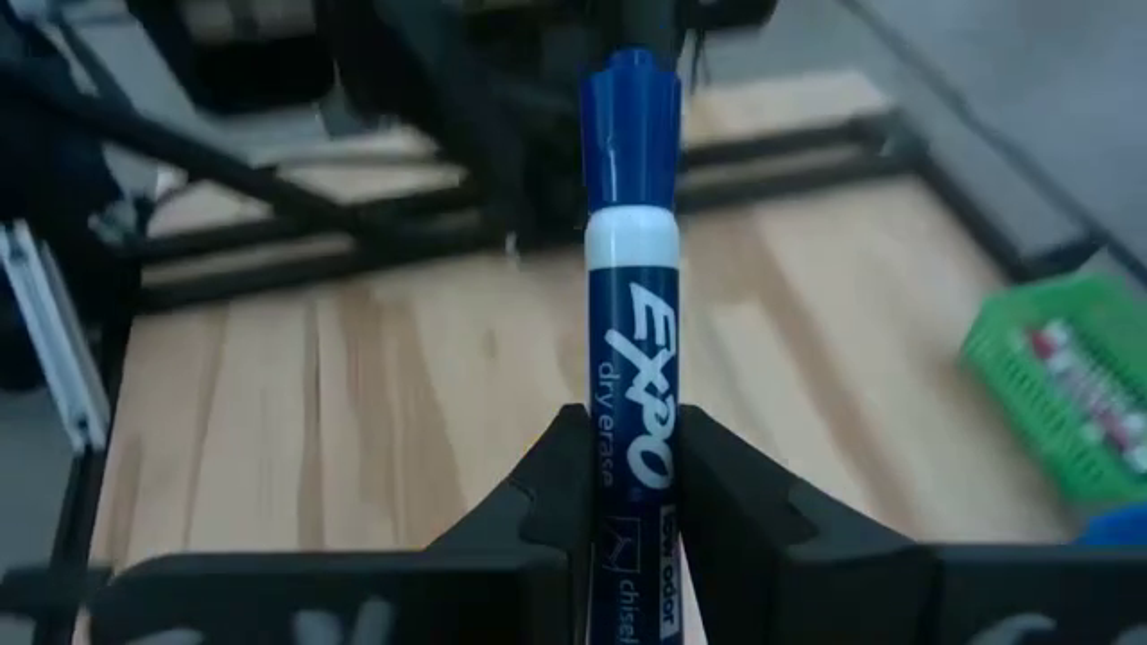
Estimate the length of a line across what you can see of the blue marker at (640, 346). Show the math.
Physical size ~ 1.4 cm
Opposite edges: (589, 346), (679, 346)
Size in pixels = 679 - 589 = 90 px
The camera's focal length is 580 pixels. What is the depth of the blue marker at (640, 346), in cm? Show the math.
Distance = focal length * physical size / size in pixels = 580 * 1.4 / 90 = 9.0 cm
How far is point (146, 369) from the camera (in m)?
0.432
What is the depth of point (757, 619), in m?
0.065
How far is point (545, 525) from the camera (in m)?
0.063
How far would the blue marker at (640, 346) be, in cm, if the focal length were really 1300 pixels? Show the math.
Distance = focal length * physical size / size in pixels = 1300 * 1.4 / 90 = 20.2 cm
